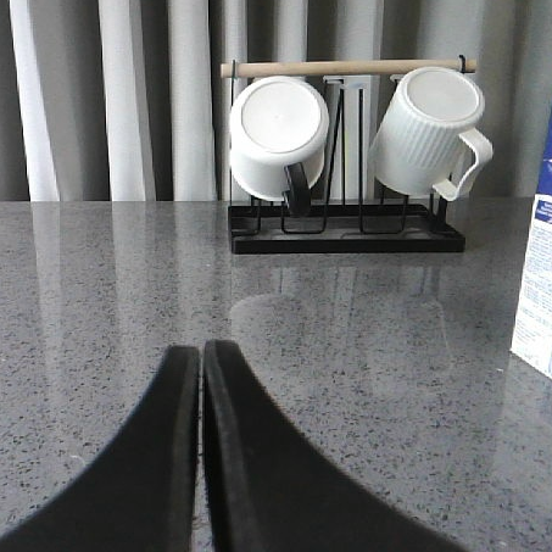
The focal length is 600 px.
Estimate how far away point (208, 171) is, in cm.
75.9
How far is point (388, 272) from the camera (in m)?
0.525
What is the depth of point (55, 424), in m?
0.324
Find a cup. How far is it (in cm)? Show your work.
Location: (427, 130)
Edge pixels: (411, 194), (465, 76)
Size in pixels = √((465 − 411)² + (194 − 76)²) = 130 px
True size ≈ 11.3 cm
Distance from the camera = focal length × true size / size in pixels = 600 × 11.3 / 130 = 52.2 cm
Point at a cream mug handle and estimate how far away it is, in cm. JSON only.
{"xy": [473, 138], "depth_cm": 50.6}
